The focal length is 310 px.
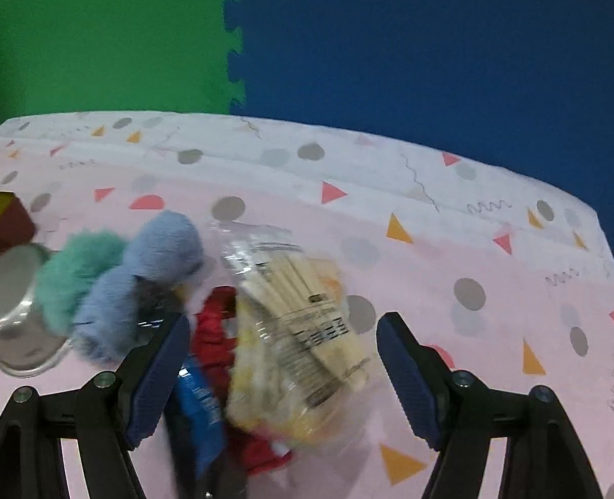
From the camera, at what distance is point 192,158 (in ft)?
1.053

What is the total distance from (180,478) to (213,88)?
427 mm

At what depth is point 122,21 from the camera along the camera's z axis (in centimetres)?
29.8

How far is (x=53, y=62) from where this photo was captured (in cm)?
34.7

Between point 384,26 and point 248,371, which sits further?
point 384,26

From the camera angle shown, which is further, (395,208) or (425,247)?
(395,208)

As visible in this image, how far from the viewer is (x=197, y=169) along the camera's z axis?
12.18 inches

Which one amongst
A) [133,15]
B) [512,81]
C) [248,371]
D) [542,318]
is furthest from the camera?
[133,15]

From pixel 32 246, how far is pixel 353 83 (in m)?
0.375

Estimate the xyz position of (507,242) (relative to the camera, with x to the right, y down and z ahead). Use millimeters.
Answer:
(207, -4, 272)

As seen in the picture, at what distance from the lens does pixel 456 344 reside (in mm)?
202

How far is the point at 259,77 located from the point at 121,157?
203mm

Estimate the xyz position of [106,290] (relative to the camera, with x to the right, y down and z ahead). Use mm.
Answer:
(-114, 25, 151)

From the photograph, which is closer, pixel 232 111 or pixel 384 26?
pixel 384 26

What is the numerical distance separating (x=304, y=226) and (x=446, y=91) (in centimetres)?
23.8

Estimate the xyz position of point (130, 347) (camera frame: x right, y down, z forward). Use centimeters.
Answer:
(-10.2, 5.9, 15.5)

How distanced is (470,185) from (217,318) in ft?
1.004

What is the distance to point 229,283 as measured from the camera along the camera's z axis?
0.226 meters

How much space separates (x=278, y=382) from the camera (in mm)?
131

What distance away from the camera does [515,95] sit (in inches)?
10.97

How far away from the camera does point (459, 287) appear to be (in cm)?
23.5

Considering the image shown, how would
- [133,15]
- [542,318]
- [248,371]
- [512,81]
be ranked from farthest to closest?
1. [133,15]
2. [512,81]
3. [542,318]
4. [248,371]

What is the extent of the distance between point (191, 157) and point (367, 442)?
32.1cm
